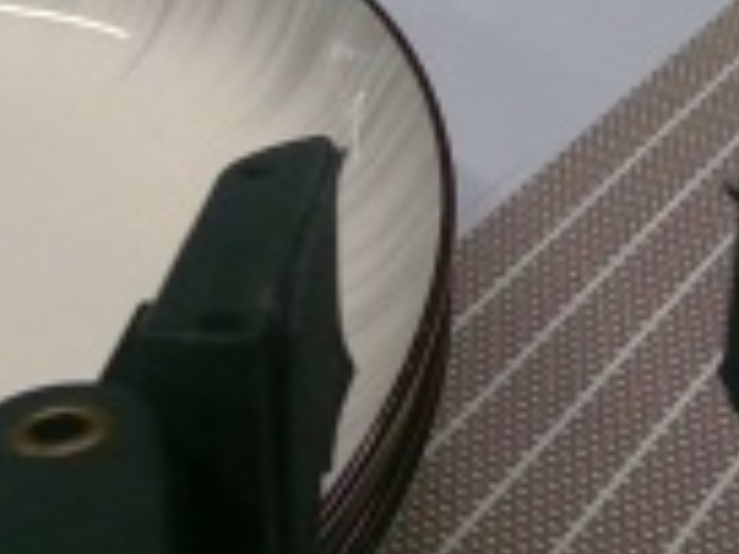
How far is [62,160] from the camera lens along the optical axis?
0.22 metres

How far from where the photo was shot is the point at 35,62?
225 mm

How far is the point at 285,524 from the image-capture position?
0.257 feet

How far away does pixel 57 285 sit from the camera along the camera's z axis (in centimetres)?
20.3

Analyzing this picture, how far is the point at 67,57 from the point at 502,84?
87mm

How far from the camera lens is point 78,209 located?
0.21 metres

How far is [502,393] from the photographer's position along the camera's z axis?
7.49 inches

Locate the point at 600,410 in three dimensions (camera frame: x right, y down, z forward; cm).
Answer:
(3.7, 2.1, 18.7)

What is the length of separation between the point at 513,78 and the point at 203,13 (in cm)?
7.0

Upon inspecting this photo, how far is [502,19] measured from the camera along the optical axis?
0.856 feet

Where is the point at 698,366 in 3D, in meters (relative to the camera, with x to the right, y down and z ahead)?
(0.054, 0.015, 0.192)

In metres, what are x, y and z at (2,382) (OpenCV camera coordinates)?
(-0.057, 0.016, 0.191)

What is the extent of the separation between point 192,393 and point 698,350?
13.6cm

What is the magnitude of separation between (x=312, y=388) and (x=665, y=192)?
0.15 m

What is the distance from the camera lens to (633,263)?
0.21 meters

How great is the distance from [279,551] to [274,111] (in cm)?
13.0

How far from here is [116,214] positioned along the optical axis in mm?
209

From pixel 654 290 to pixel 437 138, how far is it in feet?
0.19
